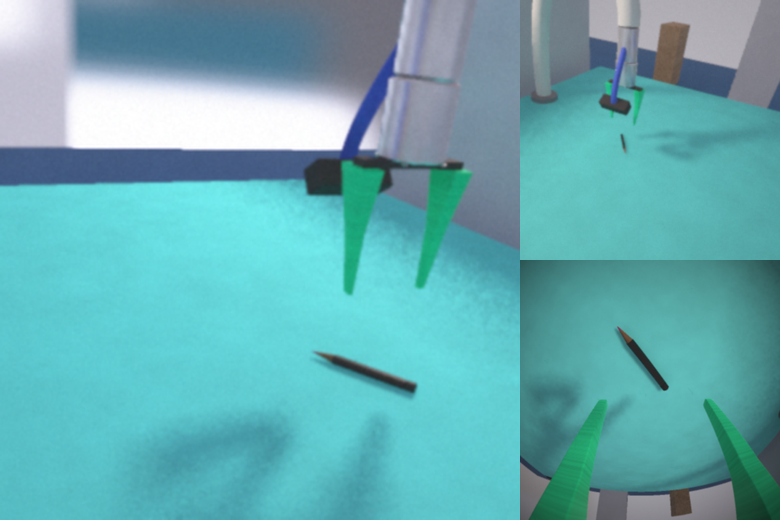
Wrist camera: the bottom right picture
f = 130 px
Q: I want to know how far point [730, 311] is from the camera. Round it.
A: Approximately 0.11 m.
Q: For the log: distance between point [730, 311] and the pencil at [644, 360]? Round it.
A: Approximately 0.12 m.
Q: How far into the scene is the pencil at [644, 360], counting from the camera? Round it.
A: Approximately 0.14 m.
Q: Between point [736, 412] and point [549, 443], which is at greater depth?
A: Point [549, 443].
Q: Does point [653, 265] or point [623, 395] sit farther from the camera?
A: Point [623, 395].
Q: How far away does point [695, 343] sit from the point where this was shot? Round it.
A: Approximately 0.14 m.
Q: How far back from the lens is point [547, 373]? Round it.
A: Approximately 0.15 m.
